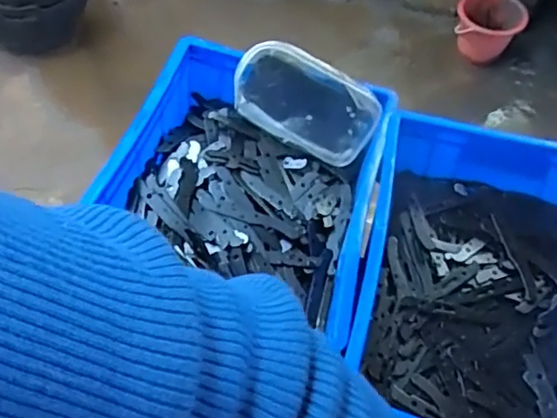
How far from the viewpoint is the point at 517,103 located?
184.7 cm

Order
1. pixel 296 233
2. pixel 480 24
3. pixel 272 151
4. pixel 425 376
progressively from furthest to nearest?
pixel 480 24
pixel 272 151
pixel 296 233
pixel 425 376

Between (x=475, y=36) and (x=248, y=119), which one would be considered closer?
(x=248, y=119)

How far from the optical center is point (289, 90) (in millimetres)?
764

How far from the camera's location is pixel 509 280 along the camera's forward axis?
0.695 metres

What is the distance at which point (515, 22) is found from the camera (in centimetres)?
183.6

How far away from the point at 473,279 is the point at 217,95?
0.421 m

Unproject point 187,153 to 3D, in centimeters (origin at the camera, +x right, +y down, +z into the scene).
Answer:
(-11.4, -6.9, 73.4)

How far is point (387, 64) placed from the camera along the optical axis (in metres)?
1.987

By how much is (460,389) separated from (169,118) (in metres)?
0.473

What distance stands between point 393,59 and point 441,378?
154.7 centimetres

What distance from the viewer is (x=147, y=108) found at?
0.706 meters

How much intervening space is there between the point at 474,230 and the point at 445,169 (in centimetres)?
10.2

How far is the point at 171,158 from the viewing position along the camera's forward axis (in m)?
0.713

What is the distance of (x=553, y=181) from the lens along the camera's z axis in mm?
740

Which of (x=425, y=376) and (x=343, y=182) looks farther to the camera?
(x=343, y=182)

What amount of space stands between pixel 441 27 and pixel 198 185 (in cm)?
155.5

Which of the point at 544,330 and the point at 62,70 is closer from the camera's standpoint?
the point at 544,330

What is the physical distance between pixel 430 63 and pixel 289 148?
132.4cm

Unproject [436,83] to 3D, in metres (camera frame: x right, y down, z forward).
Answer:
(0.520, -0.412, 1.932)

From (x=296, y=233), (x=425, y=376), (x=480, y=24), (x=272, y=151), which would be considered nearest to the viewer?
(x=425, y=376)

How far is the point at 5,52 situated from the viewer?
1.974 m

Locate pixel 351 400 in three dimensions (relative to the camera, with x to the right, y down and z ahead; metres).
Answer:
(0.031, 0.082, 0.251)
